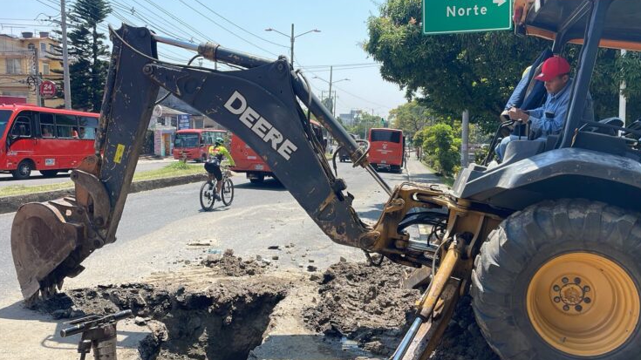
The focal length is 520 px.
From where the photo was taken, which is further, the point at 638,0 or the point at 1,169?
the point at 1,169

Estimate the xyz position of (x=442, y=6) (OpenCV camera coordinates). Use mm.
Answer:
(2301, -3271, 9764)

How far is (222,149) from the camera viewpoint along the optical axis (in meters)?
13.7

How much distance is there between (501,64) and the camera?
431 inches

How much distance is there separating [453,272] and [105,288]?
360 cm

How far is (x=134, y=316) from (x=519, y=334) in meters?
3.40

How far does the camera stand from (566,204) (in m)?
3.22

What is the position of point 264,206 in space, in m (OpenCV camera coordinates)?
(-1.40, 0.66, 13.01)

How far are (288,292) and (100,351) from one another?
269 cm

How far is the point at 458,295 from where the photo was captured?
3.61m

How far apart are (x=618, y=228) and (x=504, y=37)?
835 centimetres

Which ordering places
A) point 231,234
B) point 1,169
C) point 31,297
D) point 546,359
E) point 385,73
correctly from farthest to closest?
point 1,169, point 385,73, point 231,234, point 31,297, point 546,359

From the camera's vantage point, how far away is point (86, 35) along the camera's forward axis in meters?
40.3

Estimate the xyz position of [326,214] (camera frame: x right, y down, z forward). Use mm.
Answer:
(50, 288, 4283)

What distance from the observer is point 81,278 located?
5.93 meters

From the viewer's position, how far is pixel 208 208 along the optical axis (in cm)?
1220

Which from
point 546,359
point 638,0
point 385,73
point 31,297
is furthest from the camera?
point 385,73

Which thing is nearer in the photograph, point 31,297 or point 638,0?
point 638,0

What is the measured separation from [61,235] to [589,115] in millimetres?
4458

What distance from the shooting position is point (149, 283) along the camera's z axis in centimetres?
568

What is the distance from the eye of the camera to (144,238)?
8.49 meters

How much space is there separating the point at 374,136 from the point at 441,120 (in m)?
4.28
